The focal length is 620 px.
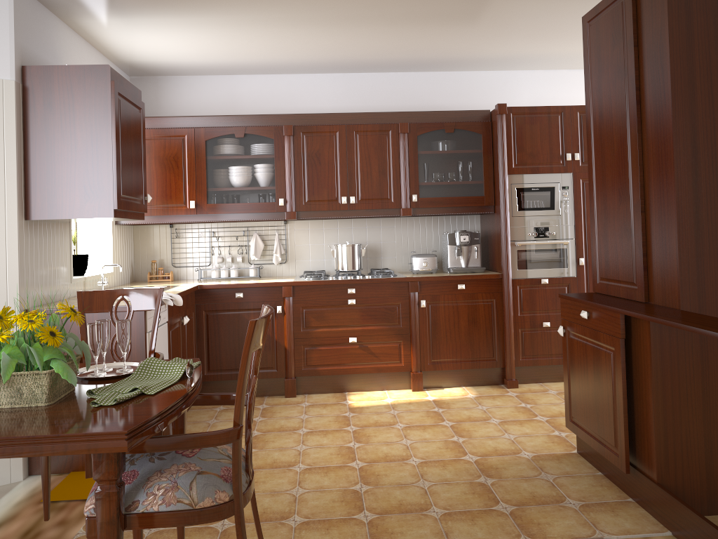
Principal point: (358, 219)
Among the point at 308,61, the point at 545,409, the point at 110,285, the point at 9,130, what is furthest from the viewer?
the point at 308,61

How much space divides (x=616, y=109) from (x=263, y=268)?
3.03 metres

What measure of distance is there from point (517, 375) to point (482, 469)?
168 centimetres

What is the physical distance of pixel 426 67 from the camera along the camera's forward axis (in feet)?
16.2

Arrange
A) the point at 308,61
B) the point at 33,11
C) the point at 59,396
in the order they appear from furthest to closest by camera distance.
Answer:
the point at 308,61 > the point at 33,11 > the point at 59,396

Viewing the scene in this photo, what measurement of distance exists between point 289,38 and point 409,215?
4.90 ft

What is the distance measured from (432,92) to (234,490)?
408 centimetres

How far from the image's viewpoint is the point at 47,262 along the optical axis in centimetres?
335

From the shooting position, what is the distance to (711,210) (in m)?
2.43

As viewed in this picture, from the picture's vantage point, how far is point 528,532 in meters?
2.31

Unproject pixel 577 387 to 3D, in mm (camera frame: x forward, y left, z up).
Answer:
(2951, -1040, -799)

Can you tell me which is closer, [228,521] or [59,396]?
[59,396]

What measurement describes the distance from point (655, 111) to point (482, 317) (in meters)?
2.28

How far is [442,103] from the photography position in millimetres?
5096

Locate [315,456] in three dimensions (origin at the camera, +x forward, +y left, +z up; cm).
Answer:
(318, 22, -121)

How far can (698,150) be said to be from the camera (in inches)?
95.6

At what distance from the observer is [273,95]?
501cm

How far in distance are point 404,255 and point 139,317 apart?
2.44 m

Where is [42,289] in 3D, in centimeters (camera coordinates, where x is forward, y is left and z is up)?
(328, 168, -37)

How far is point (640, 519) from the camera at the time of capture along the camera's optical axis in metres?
2.38

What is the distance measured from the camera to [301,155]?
14.9 ft

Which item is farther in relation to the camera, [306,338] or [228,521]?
[306,338]

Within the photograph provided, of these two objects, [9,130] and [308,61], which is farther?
[308,61]
